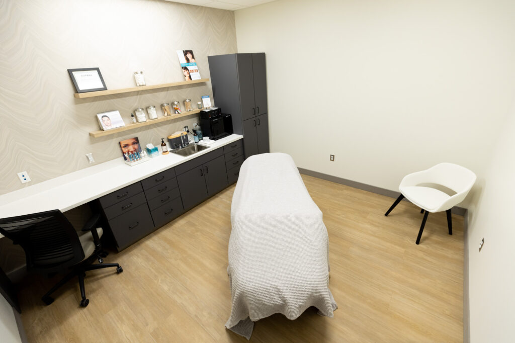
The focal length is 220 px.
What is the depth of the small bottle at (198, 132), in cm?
362.9
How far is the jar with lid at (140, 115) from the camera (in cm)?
290.4
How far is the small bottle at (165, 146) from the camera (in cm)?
311.5
